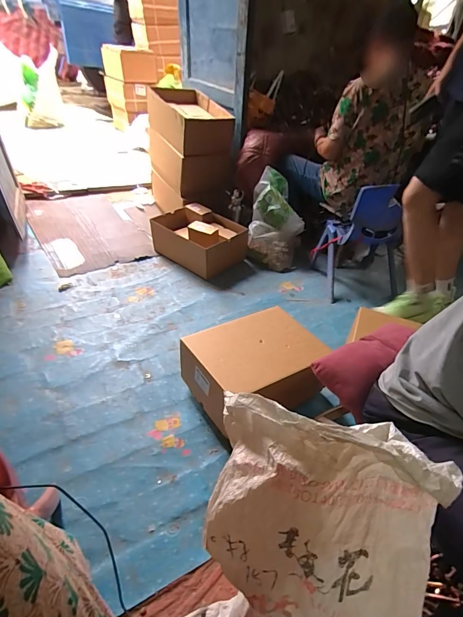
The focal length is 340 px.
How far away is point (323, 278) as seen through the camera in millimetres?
1739

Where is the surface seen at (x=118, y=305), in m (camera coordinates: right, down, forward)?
(-0.468, 0.006, 1.468)

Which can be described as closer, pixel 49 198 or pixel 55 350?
pixel 55 350

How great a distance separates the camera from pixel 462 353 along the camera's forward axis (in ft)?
1.498

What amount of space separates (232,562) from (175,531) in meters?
0.511

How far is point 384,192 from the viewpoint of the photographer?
1.440 meters

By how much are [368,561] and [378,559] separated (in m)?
0.011

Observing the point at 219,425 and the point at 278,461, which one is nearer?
the point at 278,461

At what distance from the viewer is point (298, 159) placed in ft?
5.839

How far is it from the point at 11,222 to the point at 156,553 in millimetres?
1532

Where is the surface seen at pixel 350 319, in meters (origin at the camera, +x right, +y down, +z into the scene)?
(0.531, 0.064, 1.489)

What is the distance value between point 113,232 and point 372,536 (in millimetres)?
1891

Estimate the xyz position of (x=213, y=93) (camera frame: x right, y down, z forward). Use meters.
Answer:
(-0.077, -1.019, 1.904)

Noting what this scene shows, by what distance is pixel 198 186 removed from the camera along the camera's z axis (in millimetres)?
2012

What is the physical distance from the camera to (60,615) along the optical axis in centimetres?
13.6

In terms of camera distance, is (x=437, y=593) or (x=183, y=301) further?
(x=183, y=301)

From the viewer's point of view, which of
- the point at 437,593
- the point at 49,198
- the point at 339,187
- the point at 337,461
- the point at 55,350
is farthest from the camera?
the point at 49,198

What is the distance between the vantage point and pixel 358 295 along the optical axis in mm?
1676

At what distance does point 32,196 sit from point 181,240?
3.058 feet

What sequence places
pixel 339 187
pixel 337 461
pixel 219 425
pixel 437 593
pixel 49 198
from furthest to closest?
1. pixel 49 198
2. pixel 339 187
3. pixel 219 425
4. pixel 437 593
5. pixel 337 461

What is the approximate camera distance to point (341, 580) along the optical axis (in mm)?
279

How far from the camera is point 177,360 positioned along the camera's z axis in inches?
47.38

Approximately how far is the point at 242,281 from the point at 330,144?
699 mm
